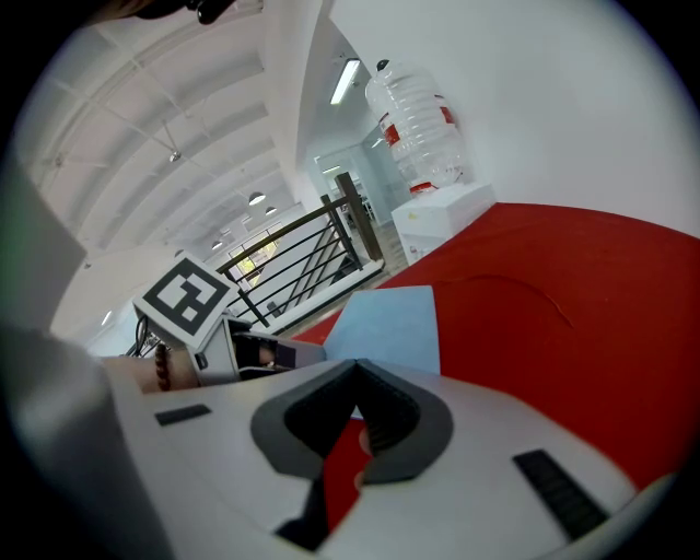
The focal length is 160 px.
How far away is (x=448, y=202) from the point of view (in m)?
0.40

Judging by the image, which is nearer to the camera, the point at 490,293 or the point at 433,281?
the point at 490,293

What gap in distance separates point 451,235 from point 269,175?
18.608 feet

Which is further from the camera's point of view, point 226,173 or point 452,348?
point 226,173

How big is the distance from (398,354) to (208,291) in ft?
0.66

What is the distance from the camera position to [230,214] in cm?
430.5

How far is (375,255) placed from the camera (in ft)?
7.06

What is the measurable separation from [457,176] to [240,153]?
16.637 feet

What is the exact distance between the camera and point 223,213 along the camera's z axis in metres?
4.21

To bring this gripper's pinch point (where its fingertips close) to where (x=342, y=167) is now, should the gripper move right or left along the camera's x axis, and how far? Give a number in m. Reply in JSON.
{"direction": "left", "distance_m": 0.297}

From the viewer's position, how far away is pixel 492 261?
9.73 inches

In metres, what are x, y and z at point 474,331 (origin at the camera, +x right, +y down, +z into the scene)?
(0.144, 0.065, 0.167)

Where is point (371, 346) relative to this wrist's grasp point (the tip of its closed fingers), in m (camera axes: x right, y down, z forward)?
(0.029, 0.035, 0.097)

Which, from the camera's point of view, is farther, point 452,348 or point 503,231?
point 503,231

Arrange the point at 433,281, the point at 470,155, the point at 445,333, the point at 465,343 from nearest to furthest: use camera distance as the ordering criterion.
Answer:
the point at 465,343 < the point at 445,333 < the point at 433,281 < the point at 470,155

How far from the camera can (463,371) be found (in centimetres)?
13.8

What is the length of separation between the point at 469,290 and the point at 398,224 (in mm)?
485

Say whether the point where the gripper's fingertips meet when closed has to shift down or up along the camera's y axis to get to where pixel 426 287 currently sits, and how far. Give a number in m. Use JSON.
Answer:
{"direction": "up", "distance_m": 0.037}

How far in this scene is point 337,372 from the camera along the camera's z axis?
84mm

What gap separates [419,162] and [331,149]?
14.424 ft

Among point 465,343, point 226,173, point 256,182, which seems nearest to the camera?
point 465,343

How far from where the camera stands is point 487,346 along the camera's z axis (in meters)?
0.14

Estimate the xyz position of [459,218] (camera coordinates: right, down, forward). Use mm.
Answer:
(305, -172, 413)

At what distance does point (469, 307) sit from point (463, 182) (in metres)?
0.52

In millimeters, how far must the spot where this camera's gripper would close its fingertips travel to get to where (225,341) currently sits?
87

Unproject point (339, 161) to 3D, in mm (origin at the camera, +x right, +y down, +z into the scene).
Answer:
(-390, -3174, 3933)

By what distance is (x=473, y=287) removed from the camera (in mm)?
225
